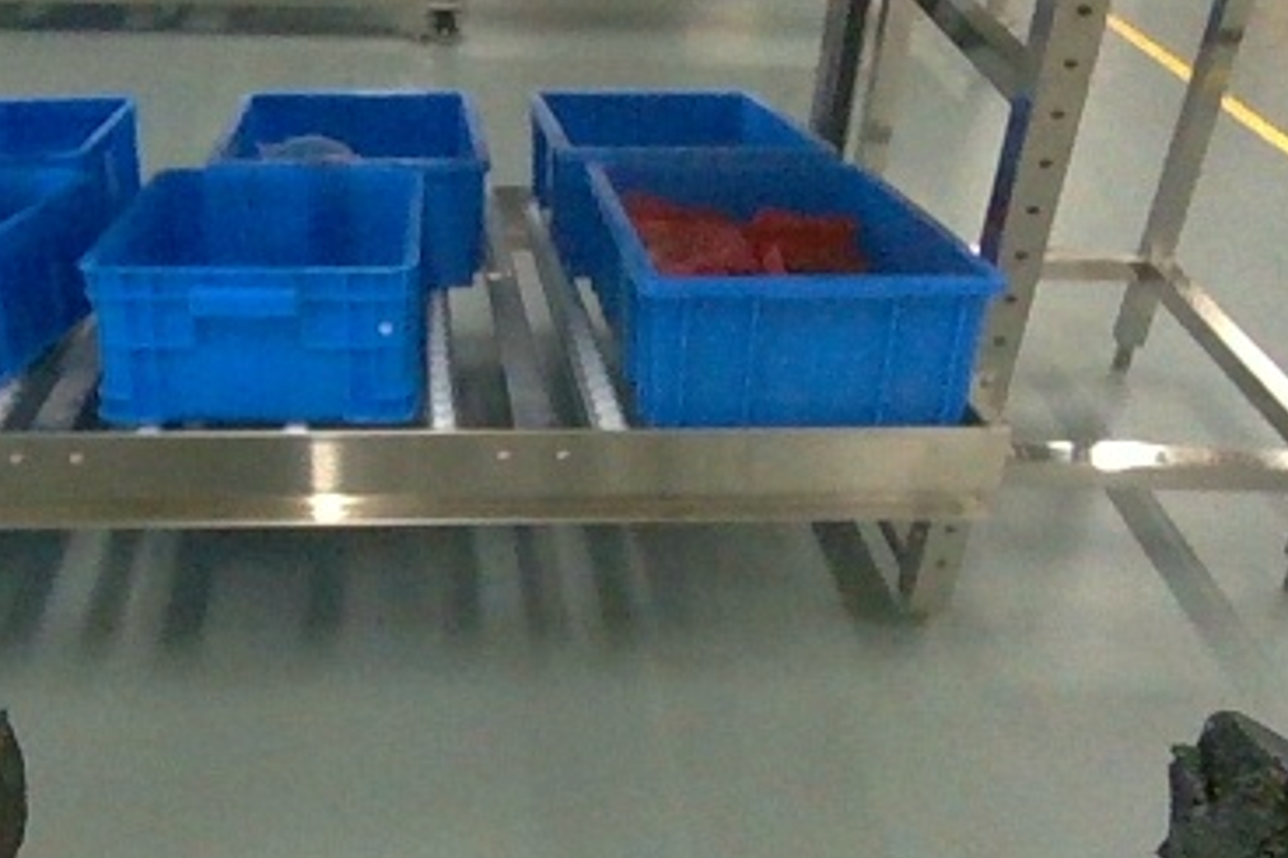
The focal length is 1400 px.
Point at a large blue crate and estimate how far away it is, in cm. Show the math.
Pixel: (260, 295)
Edges: (93, 297), (422, 292)
Apparent size = √((422 - 93)² + (297 - 292)²) = 329 px
True size ≈ 31.0 cm
Depth = focal length × true size / apparent size = 1400 × 31.0 / 329 = 131.9 cm
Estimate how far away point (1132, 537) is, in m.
1.843
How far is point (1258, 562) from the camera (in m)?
1.796
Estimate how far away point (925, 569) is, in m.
1.633
